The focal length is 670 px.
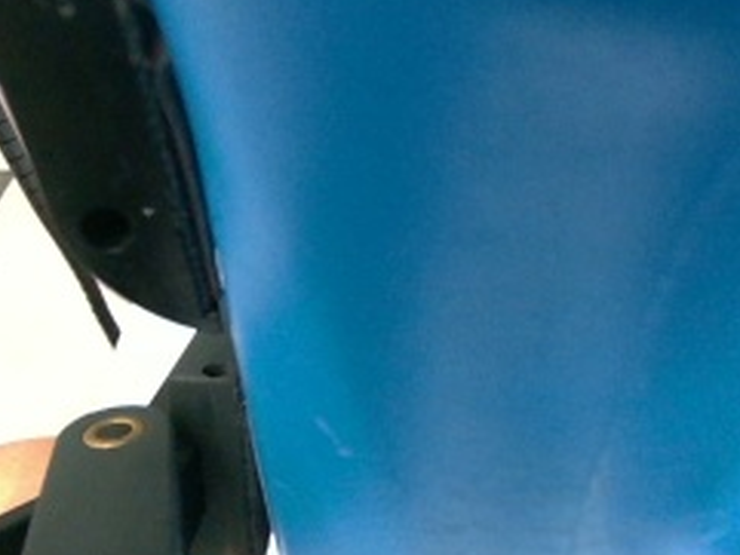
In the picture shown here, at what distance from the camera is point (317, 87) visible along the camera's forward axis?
4.8 centimetres

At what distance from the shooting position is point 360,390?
0.065 metres

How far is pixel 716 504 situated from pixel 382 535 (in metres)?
0.036

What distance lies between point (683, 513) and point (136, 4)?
67 mm

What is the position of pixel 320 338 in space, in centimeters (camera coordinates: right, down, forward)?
(-0.5, 0.6, 6.2)

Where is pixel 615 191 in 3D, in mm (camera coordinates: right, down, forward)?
(19, -7, 50)

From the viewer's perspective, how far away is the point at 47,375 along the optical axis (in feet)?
4.482

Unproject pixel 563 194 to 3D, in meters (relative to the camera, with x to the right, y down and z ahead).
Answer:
(0.015, -0.006, 0.050)

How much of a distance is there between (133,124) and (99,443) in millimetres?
34

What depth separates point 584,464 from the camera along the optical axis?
0.204 ft

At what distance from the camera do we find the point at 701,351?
0.163 feet

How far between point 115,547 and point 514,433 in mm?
38

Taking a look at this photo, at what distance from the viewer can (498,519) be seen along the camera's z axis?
7.2cm

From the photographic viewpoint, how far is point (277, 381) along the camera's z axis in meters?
0.069

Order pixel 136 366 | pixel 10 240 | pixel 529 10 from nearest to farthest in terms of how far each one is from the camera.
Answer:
pixel 529 10
pixel 136 366
pixel 10 240

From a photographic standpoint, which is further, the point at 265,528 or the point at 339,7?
the point at 265,528

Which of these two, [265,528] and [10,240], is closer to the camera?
[265,528]

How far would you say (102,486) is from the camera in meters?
0.066

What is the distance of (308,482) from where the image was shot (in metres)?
0.070

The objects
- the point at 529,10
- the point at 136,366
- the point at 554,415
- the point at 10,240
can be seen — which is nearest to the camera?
the point at 529,10

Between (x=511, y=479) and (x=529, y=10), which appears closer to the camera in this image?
(x=529, y=10)
